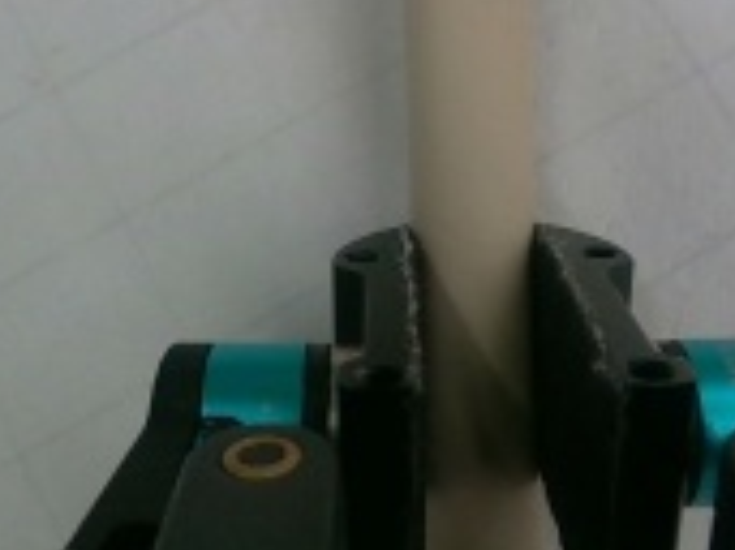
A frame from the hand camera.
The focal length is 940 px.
proximity winner the utensil at pixel x=466, y=19 vs the point at x=88, y=40	the utensil at pixel x=466, y=19
shallower of the point at x=268, y=436 and the point at x=260, y=70	the point at x=268, y=436
distance between the utensil at pixel x=466, y=19 and the point at x=169, y=302	5 centimetres
less depth (the point at x=350, y=479 vs the point at x=169, y=302)	the point at x=350, y=479
